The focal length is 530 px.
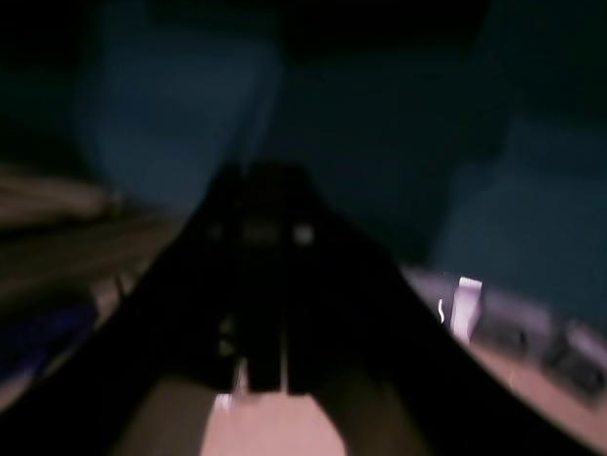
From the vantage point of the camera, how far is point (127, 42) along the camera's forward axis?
0.19 metres

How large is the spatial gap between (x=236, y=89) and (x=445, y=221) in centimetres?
8.2

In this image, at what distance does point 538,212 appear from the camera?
165 mm

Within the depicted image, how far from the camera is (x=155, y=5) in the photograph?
0.606ft

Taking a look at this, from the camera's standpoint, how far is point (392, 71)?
6.65 inches

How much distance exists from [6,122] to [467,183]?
0.18 m

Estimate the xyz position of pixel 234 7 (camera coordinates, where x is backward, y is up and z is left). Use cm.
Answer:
(-17.8, 7.4, 2.3)

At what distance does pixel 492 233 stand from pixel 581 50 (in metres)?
0.06

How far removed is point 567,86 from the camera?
6.27 inches

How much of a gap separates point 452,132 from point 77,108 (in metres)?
0.14

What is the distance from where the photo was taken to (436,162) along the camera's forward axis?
16.9 centimetres

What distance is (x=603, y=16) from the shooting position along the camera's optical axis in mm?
155

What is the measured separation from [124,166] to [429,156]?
0.360 ft

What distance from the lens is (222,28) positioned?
18.0 cm

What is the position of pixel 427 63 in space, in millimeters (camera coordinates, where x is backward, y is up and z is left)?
(-166, 50, -38)

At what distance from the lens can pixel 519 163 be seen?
16.5cm

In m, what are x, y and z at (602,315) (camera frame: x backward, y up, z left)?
(-0.165, -0.026, -0.090)

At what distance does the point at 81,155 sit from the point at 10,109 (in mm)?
39
